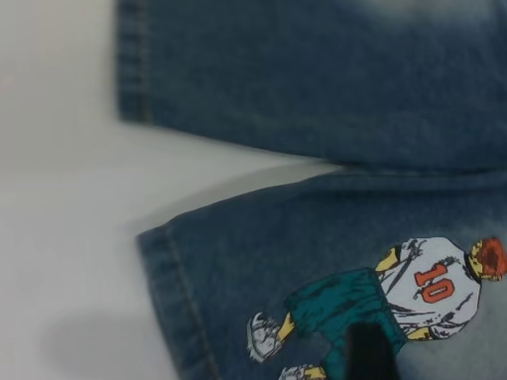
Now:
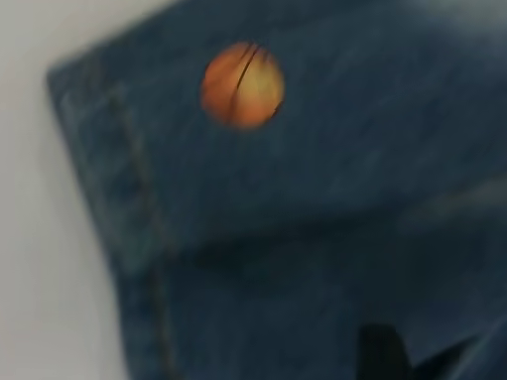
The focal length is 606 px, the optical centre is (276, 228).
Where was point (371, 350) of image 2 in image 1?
on the gripper
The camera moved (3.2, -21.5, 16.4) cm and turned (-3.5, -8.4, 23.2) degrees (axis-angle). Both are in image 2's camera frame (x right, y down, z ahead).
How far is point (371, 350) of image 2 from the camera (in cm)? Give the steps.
Match in image 1: it moves with the camera, so can't triangulate
Depth ~ 11.3 cm
